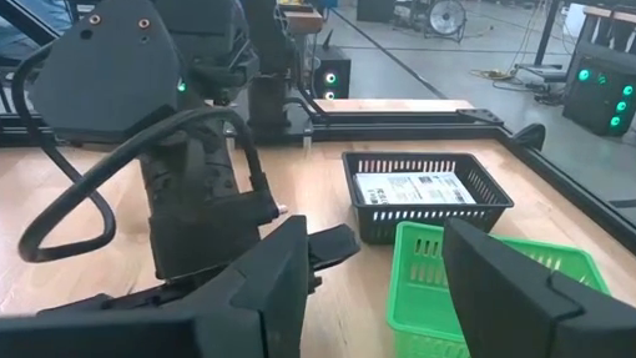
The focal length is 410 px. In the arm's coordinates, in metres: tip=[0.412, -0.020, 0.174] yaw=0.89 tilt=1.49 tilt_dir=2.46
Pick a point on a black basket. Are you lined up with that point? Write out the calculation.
Black basket: at (379, 217)
Where the gripper would land if it went straight down: below the image
Offset right in the image ≈ 0.023 m
Offset up in the image ≈ 0.231 m
Image right, in the arm's axes = (cos(yaw), sin(yaw)) = (cos(0.89), sin(0.89)) = (0.629, 0.777)
Image up, in the arm's axes = (-sin(yaw), cos(yaw)) = (-0.777, 0.629)
Move = offset right × image right + offset up × image up = 0.023 × (0.629, 0.777) + 0.231 × (-0.777, 0.629) = (-0.165, 0.163) m
Target = tip + move = (0.412, -0.020) + (-0.165, 0.163) = (0.247, 0.143) m
Distance to move = √((-0.165)² + 0.163²) = 0.232 m
Lined up (within 0.02 m)? 0.232 ≥ 0.02, so no
